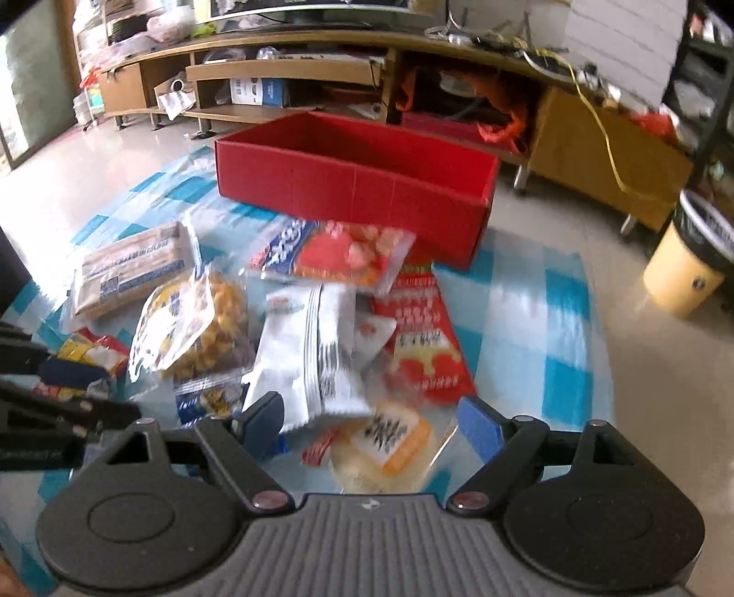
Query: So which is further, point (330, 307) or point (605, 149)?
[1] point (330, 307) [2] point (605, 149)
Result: 2
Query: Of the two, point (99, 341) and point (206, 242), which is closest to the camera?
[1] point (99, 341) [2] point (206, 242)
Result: 1
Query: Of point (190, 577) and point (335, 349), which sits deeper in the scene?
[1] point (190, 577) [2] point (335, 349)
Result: 2
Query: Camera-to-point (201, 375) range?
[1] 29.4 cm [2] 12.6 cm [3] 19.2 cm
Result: 3
